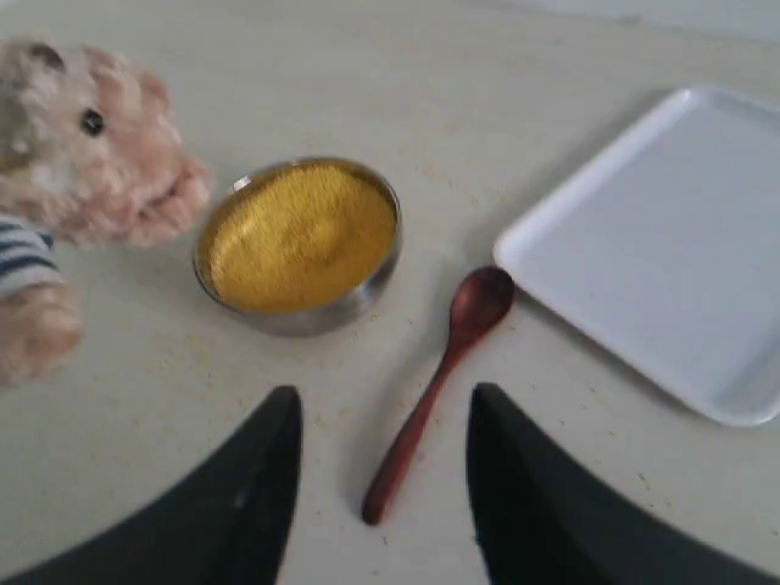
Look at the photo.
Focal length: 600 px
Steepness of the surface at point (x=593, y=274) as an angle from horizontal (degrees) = 1
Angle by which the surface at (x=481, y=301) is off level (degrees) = 10
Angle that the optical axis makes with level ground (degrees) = 53
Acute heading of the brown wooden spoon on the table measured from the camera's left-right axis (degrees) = 56
